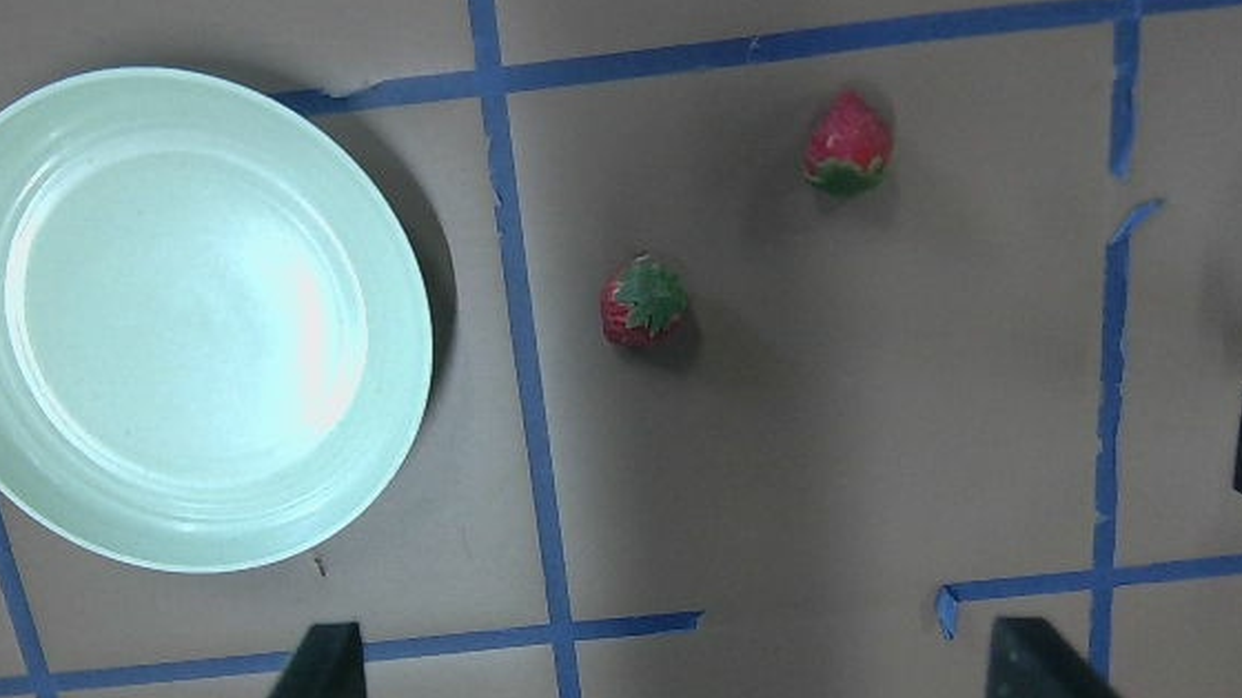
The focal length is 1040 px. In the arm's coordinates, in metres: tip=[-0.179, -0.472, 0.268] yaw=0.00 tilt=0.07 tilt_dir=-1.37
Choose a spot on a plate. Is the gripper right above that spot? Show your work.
Plate: at (174, 337)
Spot straight below the gripper: (634, 327)
Error right in the picture ≈ -0.183 m
Error up in the picture ≈ -0.007 m
Picture right, in the arm's axes = (cos(yaw), sin(yaw)) = (cos(0.00), sin(0.00)) = (1.000, 0.000)
Picture up, in the arm's axes = (-sin(yaw), cos(yaw)) = (0.000, 1.000)
Move = error right * picture right + error up * picture up = -0.183 * (1.000, 0.000) + (-0.007) * (0.000, 1.000) = (-0.183, -0.007) m
Goal = tip + move = (-0.179, -0.472) + (-0.183, -0.007) = (-0.362, -0.479) m
Length of the move = sqrt((-0.183)^2 + (-0.007)^2) = 0.183 m
Lined up (within 0.02 m)? 0.183 >= 0.02, so no
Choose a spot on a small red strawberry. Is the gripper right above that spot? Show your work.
Small red strawberry: at (850, 149)
Spot straight below the gripper: (634, 327)
Error right in the picture ≈ 0.077 m
Error up in the picture ≈ 0.062 m
Picture right, in the arm's axes = (cos(yaw), sin(yaw)) = (cos(0.00), sin(0.00)) = (1.000, 0.000)
Picture up, in the arm's axes = (-sin(yaw), cos(yaw)) = (0.000, 1.000)
Move = error right * picture right + error up * picture up = 0.077 * (1.000, 0.000) + 0.062 * (0.000, 1.000) = (0.077, 0.062) m
Goal = tip + move = (-0.179, -0.472) + (0.077, 0.062) = (-0.102, -0.410) m
Length of the move = sqrt(0.077^2 + 0.062^2) = 0.099 m
Lined up (within 0.02 m)? 0.099 >= 0.02, so no
